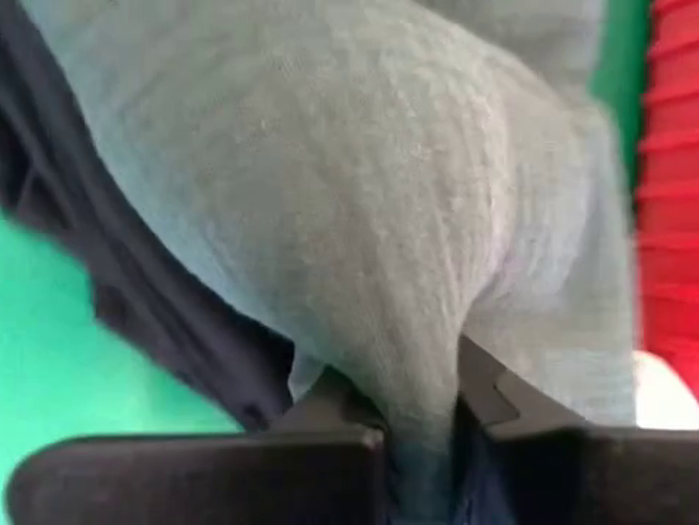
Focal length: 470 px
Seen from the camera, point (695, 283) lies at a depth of 28.1 cm.
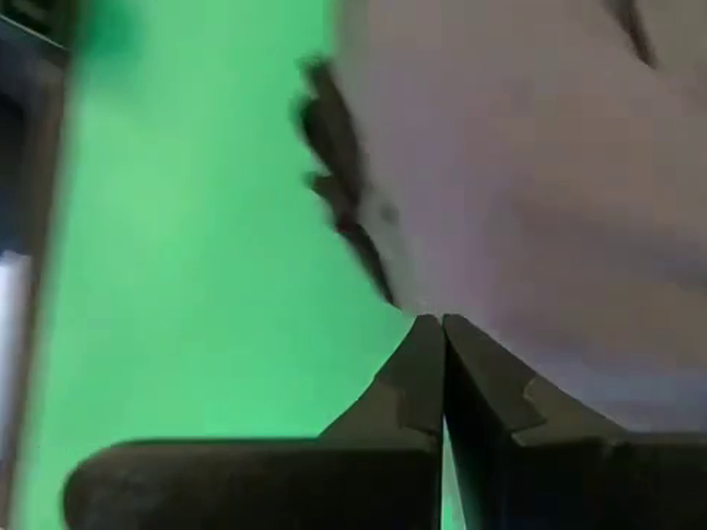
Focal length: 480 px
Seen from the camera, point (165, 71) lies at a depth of 28.6 cm.
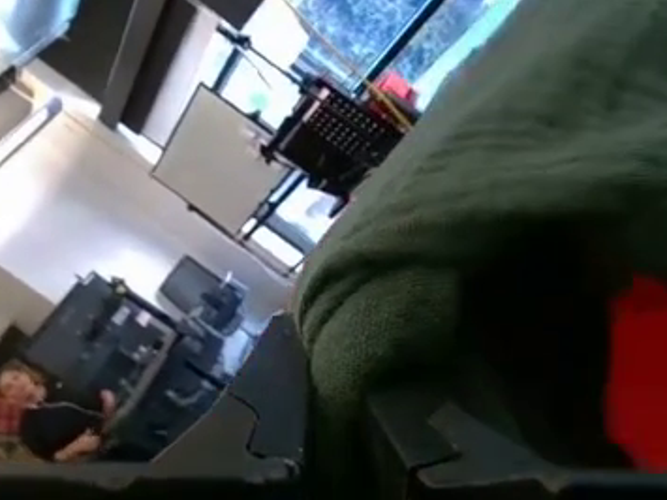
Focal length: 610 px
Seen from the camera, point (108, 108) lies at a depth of 385.4 cm.
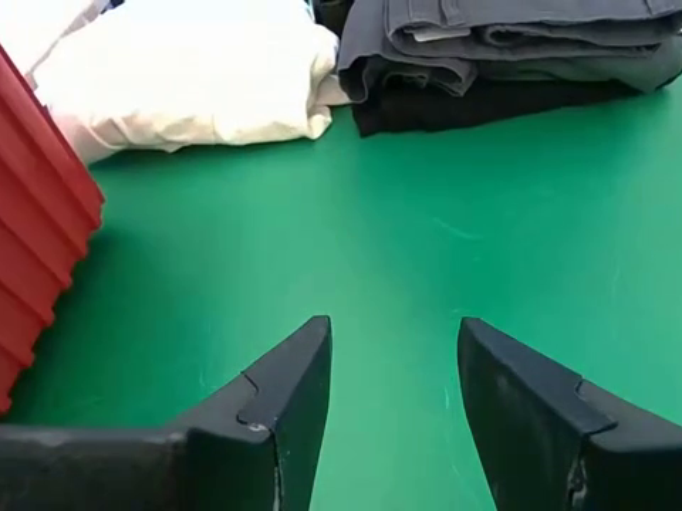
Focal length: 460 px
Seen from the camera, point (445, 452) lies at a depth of 25.2 cm.
